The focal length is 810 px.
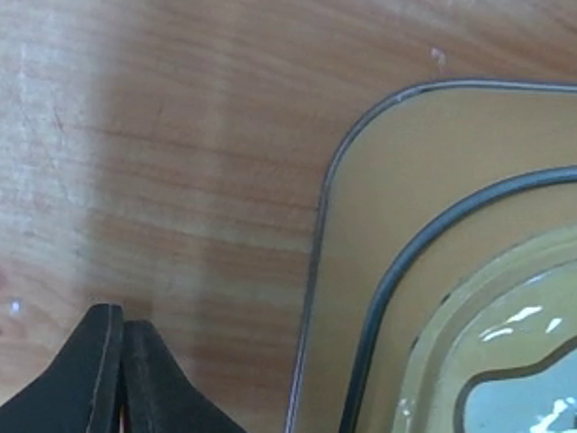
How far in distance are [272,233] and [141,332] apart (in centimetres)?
3.0

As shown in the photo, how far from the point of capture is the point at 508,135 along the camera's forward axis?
0.439 ft

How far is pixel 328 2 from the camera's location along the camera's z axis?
132 millimetres

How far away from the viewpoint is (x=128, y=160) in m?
0.137

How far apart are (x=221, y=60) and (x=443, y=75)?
0.036 meters

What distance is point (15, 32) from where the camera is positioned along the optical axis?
0.127 metres

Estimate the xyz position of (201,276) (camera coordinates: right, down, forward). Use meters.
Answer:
(-0.016, 0.011, 0.147)

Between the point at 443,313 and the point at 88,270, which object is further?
the point at 88,270

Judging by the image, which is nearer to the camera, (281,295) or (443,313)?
(443,313)

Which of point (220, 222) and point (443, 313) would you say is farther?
point (220, 222)

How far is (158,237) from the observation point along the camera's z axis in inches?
5.63

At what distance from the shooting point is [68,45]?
0.129 m

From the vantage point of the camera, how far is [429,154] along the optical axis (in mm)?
135

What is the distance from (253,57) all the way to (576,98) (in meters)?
0.051

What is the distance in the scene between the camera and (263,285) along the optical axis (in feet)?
0.487

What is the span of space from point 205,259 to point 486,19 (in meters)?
0.060

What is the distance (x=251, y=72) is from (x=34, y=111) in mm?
37

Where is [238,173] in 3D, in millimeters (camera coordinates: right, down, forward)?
(-9, -7, 140)

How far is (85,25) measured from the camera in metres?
0.128

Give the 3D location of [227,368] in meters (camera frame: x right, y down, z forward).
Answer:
(-0.012, 0.029, 0.154)
